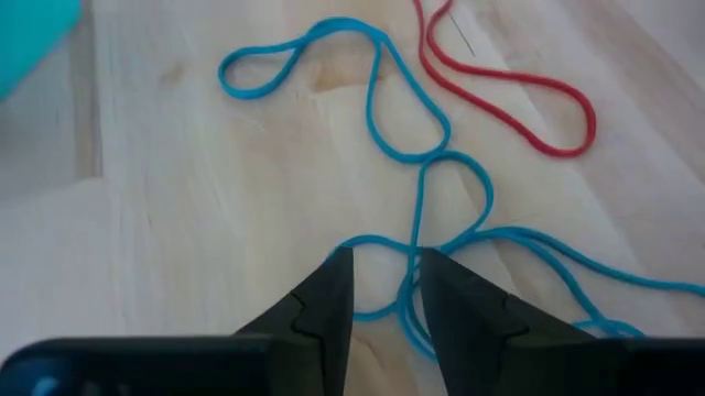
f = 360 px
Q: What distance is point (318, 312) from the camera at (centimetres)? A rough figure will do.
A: 7
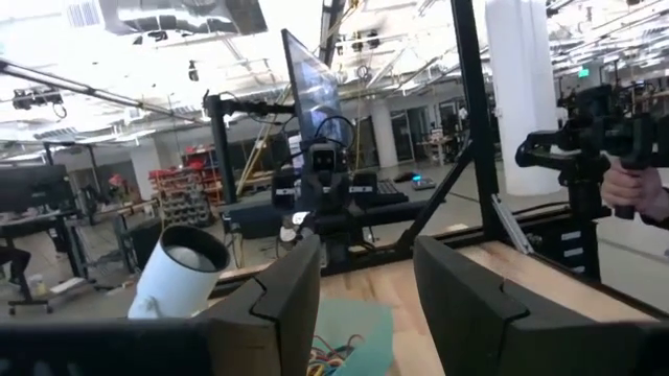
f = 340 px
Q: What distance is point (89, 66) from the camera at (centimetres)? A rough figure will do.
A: 378
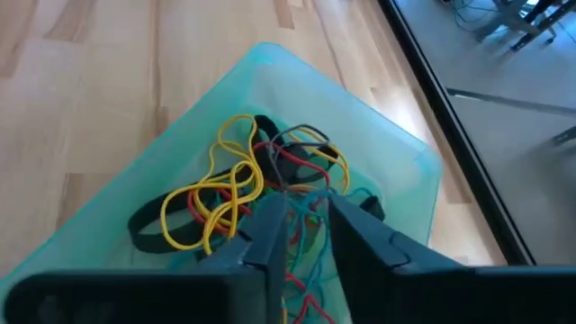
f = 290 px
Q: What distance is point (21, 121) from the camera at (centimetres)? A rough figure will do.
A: 21
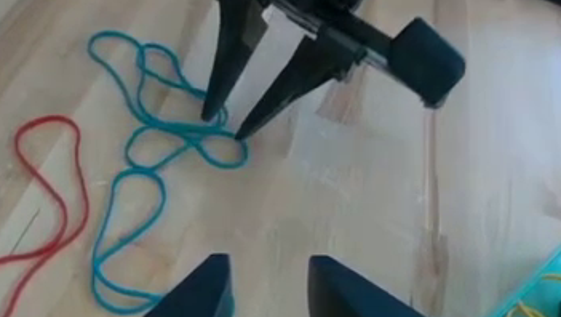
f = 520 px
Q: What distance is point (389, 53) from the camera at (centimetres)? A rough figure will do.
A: 28
